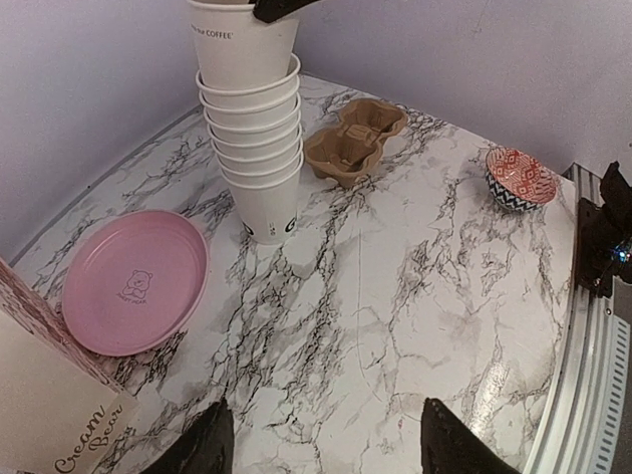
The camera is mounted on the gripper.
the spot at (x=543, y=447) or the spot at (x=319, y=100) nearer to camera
spot at (x=543, y=447)
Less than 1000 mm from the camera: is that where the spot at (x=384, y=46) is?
Yes
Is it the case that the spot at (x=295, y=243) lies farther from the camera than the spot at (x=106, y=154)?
No
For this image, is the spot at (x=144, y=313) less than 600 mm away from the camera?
Yes
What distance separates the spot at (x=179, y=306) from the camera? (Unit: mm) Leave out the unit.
352
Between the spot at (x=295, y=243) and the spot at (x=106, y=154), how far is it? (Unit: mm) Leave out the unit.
390
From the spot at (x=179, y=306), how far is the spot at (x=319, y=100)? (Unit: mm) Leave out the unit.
465
